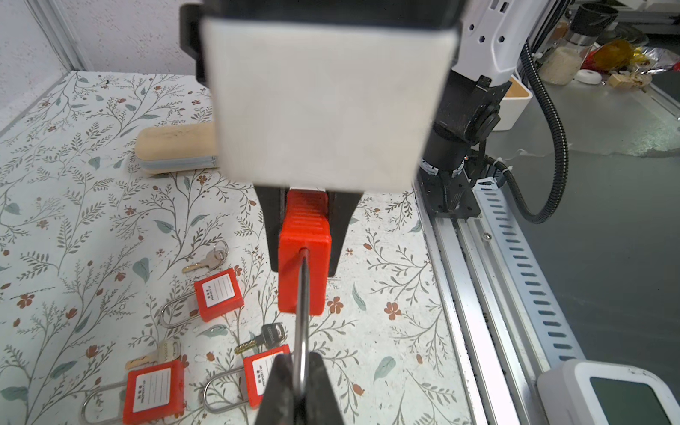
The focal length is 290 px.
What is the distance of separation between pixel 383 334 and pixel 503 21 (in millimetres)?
314

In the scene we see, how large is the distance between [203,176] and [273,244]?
342 millimetres

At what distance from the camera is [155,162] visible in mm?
384

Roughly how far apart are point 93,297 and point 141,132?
22.8 centimetres

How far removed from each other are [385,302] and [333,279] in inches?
2.50

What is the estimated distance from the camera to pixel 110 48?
588mm

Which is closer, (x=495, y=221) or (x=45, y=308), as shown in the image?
(x=45, y=308)

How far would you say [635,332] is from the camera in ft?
1.183

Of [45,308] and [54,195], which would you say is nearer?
[45,308]

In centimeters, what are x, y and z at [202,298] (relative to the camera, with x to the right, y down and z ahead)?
(-14.7, 8.6, 28.8)

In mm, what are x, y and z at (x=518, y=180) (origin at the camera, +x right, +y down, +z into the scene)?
(269, -47, 489)

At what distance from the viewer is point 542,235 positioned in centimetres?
42.7

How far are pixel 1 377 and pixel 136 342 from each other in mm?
124

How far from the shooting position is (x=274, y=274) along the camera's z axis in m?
0.338

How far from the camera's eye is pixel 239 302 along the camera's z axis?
0.300 m

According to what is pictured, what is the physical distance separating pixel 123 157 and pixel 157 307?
271 mm

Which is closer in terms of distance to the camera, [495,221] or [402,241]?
[402,241]

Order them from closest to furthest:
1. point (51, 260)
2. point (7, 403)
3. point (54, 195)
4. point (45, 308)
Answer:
1. point (7, 403)
2. point (45, 308)
3. point (51, 260)
4. point (54, 195)

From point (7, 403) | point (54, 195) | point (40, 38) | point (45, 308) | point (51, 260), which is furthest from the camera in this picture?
point (40, 38)

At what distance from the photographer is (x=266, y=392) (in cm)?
7.4

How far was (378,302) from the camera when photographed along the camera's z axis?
33.7 cm

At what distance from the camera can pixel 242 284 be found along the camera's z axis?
325mm

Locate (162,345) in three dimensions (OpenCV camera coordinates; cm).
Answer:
(-18.2, 12.8, 27.3)
